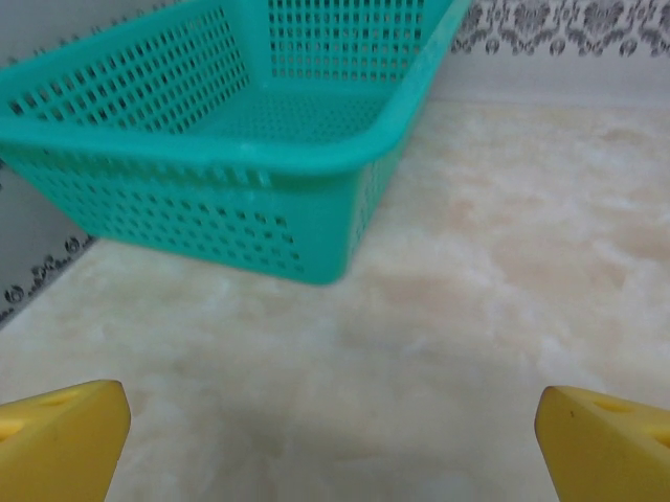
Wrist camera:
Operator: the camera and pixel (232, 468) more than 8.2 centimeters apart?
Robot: Yes
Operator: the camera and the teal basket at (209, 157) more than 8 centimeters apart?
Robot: Yes
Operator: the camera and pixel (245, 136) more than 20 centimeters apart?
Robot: Yes
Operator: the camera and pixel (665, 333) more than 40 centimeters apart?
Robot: No
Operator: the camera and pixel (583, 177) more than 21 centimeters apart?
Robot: Yes
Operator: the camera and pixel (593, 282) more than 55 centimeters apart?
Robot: No
